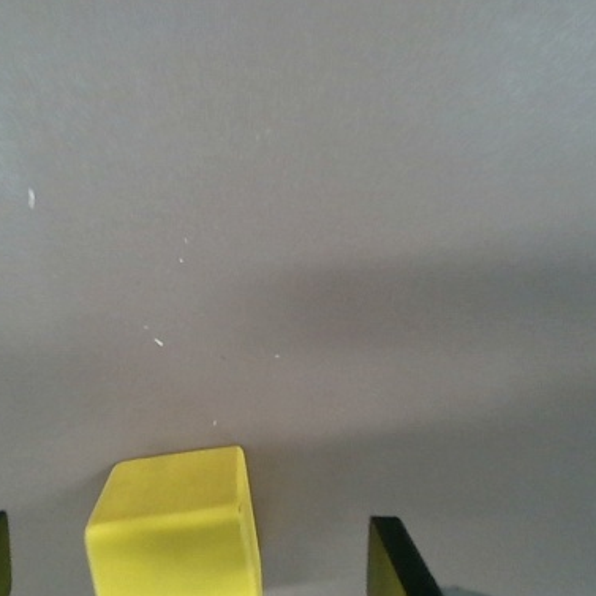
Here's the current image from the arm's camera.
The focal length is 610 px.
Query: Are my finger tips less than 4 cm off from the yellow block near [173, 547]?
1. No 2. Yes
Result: 2. Yes
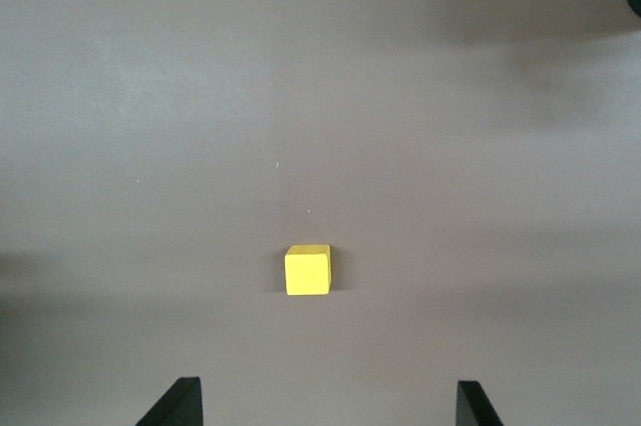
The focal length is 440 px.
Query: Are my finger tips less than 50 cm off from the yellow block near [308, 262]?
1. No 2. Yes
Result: 2. Yes
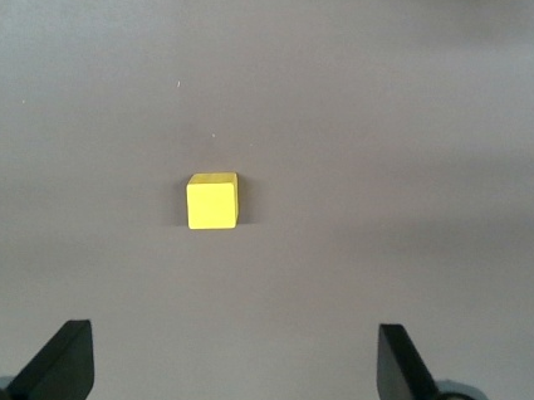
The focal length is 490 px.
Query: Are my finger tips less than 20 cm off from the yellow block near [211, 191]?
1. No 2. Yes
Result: 1. No
